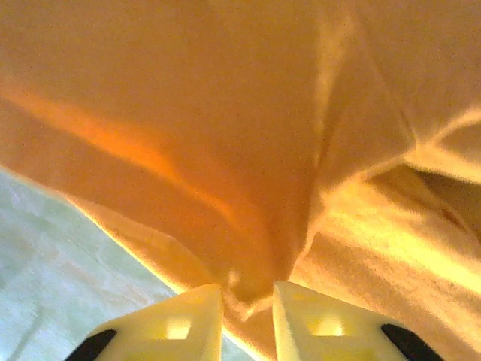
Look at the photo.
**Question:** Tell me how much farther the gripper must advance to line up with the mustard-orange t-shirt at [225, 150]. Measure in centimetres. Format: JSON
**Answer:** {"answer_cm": 4.0}

